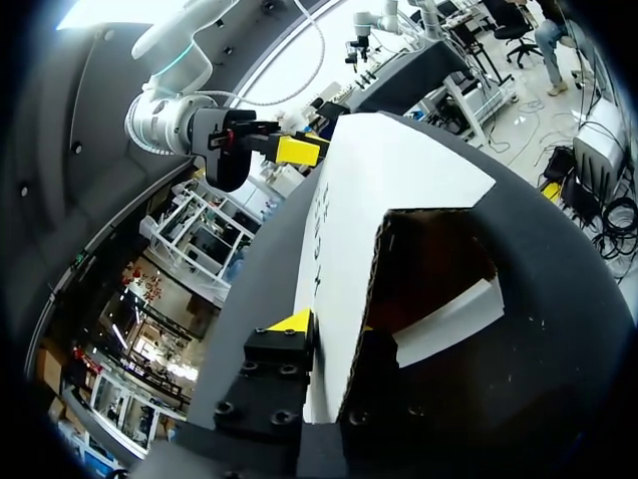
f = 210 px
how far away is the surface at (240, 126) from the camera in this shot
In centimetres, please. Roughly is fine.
Estimated at 20 centimetres.

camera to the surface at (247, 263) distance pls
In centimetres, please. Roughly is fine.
Its depth is about 63 centimetres.

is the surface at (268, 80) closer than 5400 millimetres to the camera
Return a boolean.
True

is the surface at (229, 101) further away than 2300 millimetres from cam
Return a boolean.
True

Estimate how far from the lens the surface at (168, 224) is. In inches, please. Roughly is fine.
About 107 inches.

